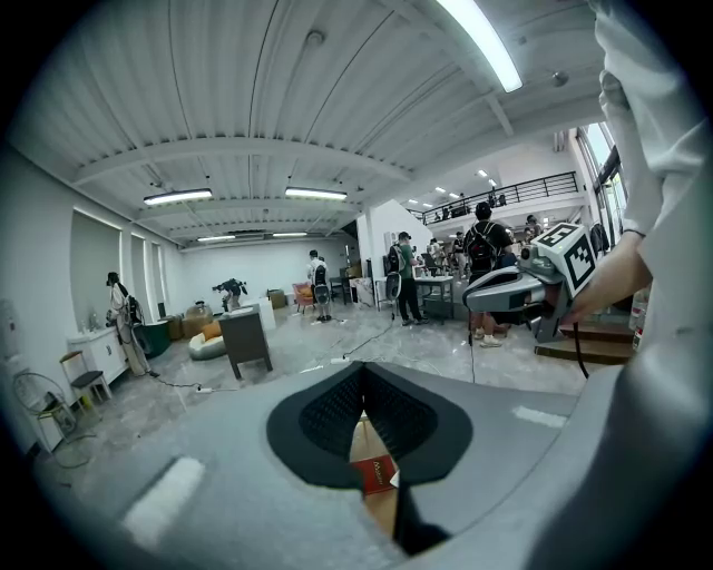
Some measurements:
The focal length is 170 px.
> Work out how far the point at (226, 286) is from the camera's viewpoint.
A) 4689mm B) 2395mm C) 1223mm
A)
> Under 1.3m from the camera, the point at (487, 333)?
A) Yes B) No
B)
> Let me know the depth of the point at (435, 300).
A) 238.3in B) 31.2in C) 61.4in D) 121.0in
D)
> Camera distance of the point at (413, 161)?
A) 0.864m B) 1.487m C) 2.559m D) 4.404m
C)
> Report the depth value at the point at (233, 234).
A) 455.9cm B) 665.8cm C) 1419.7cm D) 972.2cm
A)
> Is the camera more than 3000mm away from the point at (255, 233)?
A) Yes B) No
A)
